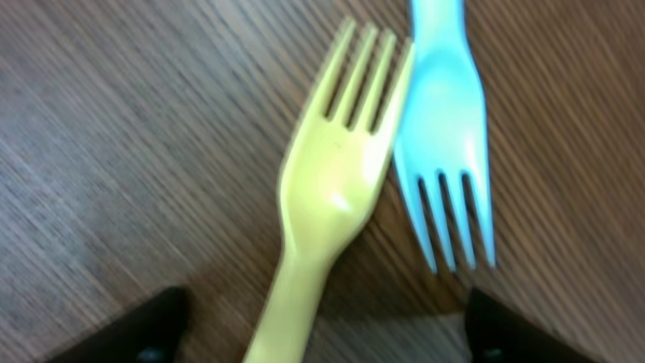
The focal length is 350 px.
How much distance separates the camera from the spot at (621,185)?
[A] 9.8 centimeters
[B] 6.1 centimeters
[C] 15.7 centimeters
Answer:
A
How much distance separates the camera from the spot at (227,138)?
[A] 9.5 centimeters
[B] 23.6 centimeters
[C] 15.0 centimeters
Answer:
A
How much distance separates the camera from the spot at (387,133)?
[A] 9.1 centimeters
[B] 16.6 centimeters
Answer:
A
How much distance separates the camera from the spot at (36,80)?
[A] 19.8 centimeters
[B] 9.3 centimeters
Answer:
B
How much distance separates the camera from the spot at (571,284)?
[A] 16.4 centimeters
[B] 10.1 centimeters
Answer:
B
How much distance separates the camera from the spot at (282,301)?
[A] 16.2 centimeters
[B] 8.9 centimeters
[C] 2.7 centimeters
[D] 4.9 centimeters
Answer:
B
